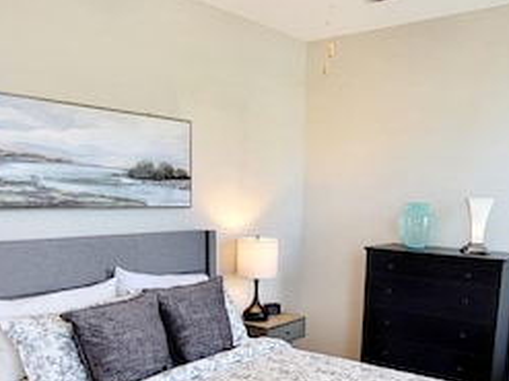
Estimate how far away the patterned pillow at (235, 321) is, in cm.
309.4
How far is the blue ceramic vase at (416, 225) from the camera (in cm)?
370.7
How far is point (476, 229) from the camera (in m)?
3.465
